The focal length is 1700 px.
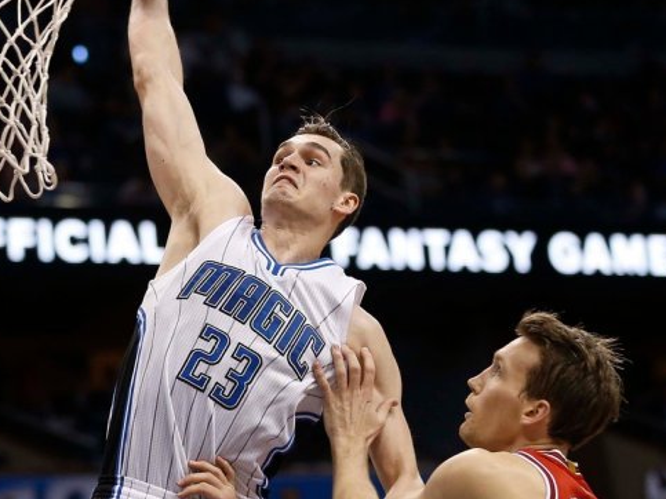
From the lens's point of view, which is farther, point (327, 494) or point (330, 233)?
point (327, 494)

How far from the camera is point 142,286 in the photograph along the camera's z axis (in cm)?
1627

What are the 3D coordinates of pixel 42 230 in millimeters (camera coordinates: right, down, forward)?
(-2607, -166, 15158)

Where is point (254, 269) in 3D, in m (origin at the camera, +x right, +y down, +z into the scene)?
(-0.22, 0.06, 4.83)

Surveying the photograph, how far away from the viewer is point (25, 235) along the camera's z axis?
1508cm

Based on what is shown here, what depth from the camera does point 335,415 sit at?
15.6ft

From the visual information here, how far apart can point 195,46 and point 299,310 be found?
44.3 ft

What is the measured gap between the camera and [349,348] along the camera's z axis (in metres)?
4.86

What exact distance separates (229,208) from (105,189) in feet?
34.7

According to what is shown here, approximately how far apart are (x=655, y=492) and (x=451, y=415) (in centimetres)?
301

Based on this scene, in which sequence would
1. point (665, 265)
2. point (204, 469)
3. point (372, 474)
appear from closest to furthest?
point (204, 469) < point (372, 474) < point (665, 265)

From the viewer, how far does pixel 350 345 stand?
4912 millimetres

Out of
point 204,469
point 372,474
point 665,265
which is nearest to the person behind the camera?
point 204,469

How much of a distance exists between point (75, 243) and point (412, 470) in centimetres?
1075

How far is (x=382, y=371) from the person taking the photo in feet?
16.3

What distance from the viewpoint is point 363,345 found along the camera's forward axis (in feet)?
16.2

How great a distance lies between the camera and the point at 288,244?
16.4 ft

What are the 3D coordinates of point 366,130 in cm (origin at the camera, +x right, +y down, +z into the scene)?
(35, -128, 1826)

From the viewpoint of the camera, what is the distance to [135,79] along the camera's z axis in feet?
17.4

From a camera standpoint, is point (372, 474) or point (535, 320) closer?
point (535, 320)

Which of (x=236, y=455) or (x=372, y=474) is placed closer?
(x=236, y=455)

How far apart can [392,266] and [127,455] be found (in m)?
11.7

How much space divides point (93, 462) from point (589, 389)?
1035 centimetres
